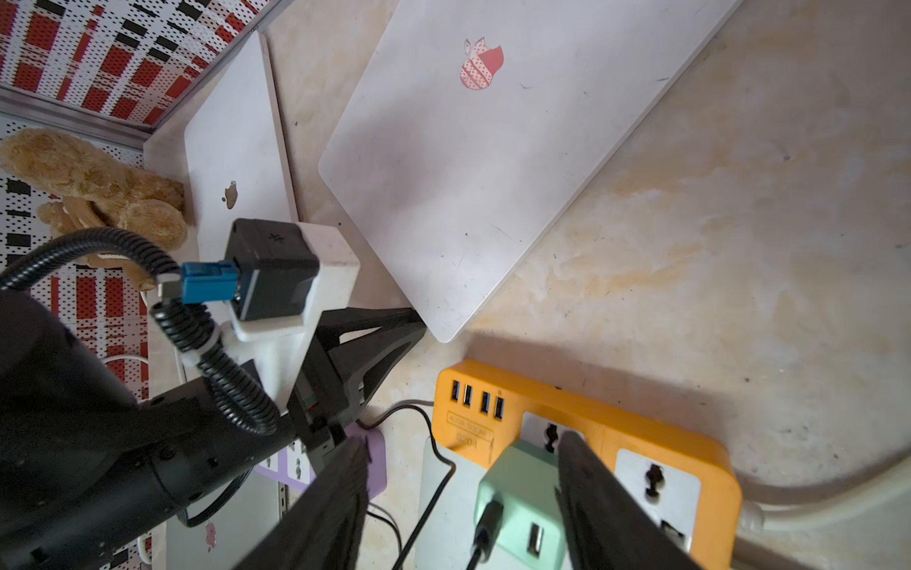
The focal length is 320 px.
(1) What translation, sideways and vertical only, points the jaws at the tilted white laptop? Give it in millimetres. Positive means right and down.
Solution: (+22, -58)
(2) does the gripper's pointing line pass within 45 millimetres of the small raised label
Solution: No
(3) In this wrist-cam shot, is the brownish Apple logo @ (x=229, y=195) on the left or the right side of the fingers?
Solution: left
(4) Estimate how far the orange power strip sits to the left or right of the gripper tips. Give it in millimetres. Use signs: + is right.
Solution: +74
(5) How should I move, left or right, to get my gripper in line with the pink-striped Apple logo @ (x=480, y=63)?
Solution: right
